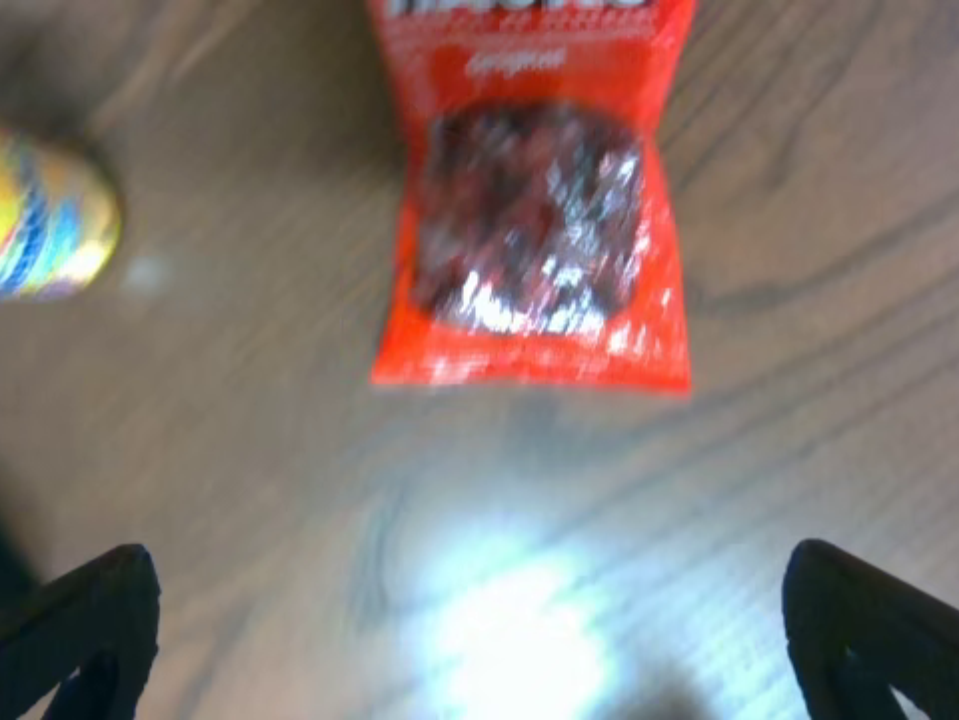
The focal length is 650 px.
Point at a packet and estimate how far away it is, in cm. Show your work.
Position in the image: (536, 299)
Opposite edges: (406, 196), (666, 196)
Span in pixels = 666 - 406 = 260 px
Physical span: about 8.8 cm
Depth = focal length * physical span / span in pixels = 650 * 8.8 / 260 = 22.0 cm
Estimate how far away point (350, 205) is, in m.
0.249
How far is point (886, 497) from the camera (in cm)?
23.6
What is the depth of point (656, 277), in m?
0.218
